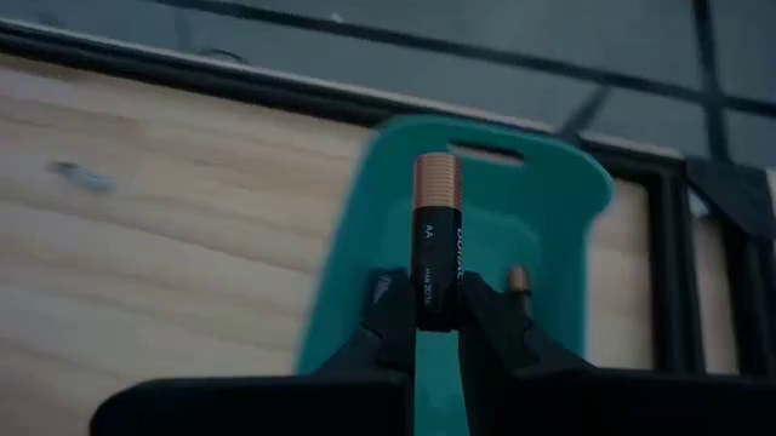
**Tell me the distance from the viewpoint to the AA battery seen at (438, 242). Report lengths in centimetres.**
10.4 cm

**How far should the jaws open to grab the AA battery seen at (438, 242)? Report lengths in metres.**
0.014 m

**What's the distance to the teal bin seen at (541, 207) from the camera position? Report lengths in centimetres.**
27.0 cm

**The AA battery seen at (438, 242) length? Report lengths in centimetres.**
4.8 cm

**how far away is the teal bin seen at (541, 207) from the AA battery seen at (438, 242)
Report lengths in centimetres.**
18.9 cm

